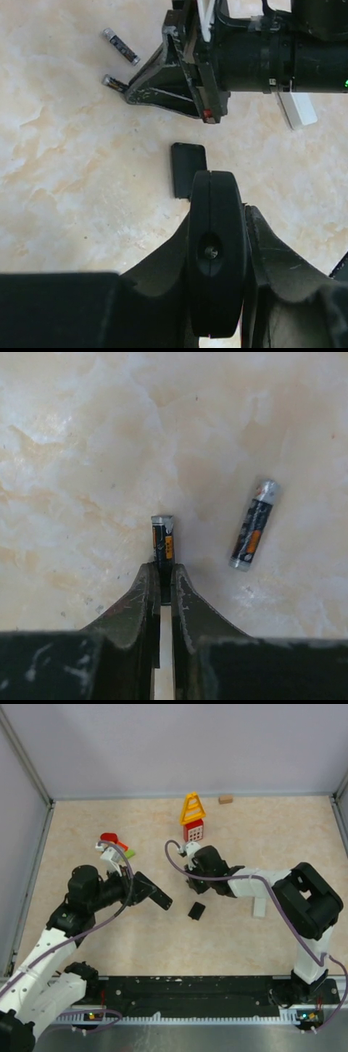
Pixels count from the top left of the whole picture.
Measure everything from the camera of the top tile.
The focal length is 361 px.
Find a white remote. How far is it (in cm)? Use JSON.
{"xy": [297, 111], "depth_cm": 47.2}
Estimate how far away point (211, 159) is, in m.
0.394
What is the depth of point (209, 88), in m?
0.276
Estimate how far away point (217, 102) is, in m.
0.290
